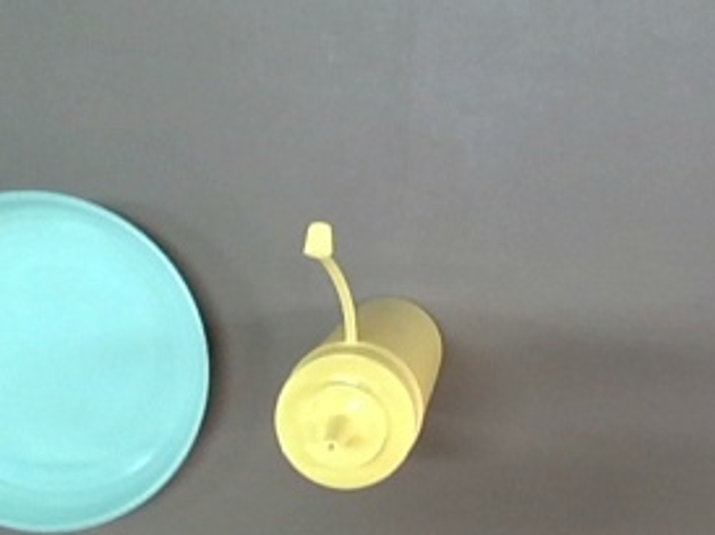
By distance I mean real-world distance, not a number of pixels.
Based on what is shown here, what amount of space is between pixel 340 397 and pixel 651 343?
22.7 centimetres

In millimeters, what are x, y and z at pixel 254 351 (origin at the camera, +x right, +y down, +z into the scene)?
(-59, 50, 619)

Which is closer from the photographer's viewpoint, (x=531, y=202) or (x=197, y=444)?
(x=531, y=202)

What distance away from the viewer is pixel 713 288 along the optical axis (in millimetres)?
568

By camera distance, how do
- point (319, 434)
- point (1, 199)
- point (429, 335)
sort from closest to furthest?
1. point (319, 434)
2. point (429, 335)
3. point (1, 199)

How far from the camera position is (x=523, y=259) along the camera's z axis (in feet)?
1.922

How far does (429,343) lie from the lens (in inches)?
22.13

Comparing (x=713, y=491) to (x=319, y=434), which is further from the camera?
(x=713, y=491)

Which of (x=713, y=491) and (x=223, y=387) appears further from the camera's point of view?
(x=223, y=387)

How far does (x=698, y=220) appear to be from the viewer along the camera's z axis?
1.856 feet

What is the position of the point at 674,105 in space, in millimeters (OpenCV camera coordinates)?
(182, -93, 562)

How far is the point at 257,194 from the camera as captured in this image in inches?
23.96

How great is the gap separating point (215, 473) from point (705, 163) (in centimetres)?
34.7

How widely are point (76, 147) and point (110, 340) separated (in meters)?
0.115

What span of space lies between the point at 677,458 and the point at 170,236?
32.8 cm

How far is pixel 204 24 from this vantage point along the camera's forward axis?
603mm

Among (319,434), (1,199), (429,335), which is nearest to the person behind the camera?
(319,434)

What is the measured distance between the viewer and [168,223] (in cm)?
61.9

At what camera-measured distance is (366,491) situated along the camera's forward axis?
617 millimetres

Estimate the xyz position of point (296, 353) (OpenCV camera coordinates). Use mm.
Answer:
(-34, 51, 615)

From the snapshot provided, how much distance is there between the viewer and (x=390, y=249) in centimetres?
59.8

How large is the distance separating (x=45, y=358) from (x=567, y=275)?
31.2 cm

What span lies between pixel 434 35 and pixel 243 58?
11.1 cm
